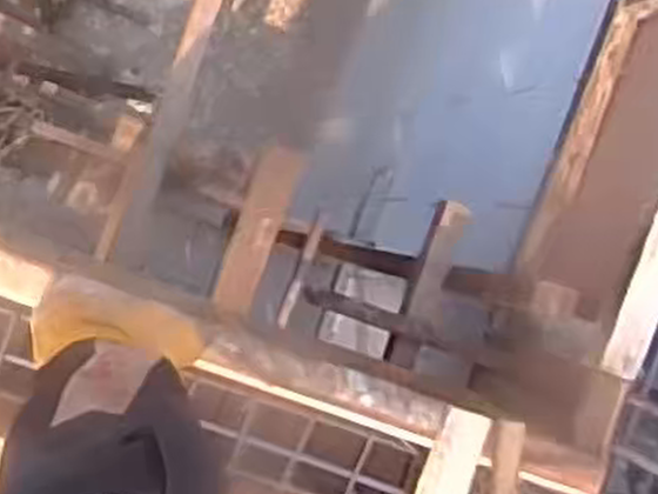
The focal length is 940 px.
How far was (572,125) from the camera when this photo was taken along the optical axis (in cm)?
193.2

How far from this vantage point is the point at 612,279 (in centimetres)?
155.3

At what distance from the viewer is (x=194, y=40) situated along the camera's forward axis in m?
1.71

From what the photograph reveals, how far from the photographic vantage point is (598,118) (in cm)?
183.5

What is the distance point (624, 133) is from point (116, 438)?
4.175 ft

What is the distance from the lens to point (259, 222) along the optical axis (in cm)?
271.9

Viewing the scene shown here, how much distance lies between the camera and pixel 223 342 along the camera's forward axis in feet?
4.55

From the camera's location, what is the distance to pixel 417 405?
1.47 meters

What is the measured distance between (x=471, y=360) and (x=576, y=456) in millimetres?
431

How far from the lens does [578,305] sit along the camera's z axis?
1.54 meters

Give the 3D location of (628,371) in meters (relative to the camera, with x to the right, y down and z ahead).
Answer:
(0.435, 0.187, 1.528)

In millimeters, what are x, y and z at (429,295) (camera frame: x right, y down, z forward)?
(176, 93, 1841)

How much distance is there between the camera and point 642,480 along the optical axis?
1852 millimetres

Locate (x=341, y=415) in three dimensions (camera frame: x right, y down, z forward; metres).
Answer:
(0.010, 0.250, 1.419)
